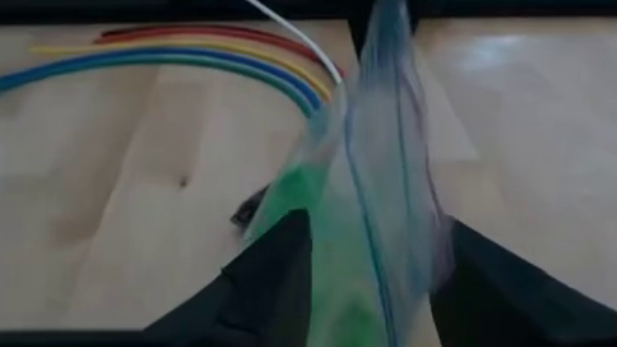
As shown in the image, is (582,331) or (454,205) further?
(454,205)

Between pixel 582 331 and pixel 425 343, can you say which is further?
pixel 425 343

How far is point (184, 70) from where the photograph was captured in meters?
0.385

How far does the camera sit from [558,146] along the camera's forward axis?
0.306 metres

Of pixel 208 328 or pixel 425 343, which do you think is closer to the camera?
pixel 208 328

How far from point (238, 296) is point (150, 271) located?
0.173m

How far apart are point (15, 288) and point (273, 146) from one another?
0.500ft

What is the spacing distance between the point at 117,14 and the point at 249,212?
30.1 centimetres

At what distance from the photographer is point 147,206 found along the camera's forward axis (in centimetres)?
26.3

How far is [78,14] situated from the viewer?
0.452m

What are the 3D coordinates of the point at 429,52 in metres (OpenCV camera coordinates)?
(0.103, -0.103, 0.411)

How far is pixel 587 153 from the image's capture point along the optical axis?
0.300 m

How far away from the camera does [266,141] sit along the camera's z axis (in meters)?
0.309

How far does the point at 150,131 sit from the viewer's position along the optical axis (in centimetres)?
31.8

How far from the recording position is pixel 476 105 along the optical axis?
345mm

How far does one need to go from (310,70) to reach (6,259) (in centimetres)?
23.5

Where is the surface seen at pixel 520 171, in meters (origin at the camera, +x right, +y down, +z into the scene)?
(0.124, -0.001, 0.287)

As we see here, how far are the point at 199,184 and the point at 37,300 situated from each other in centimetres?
9.7

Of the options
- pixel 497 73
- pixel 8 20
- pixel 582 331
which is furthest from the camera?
pixel 8 20

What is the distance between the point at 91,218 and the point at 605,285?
0.819 feet

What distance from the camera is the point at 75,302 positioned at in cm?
21.6

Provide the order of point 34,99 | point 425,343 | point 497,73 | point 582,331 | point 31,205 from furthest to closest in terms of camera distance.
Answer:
1. point 497,73
2. point 34,99
3. point 31,205
4. point 425,343
5. point 582,331

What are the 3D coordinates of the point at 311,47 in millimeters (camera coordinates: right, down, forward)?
(3, -103, 399)
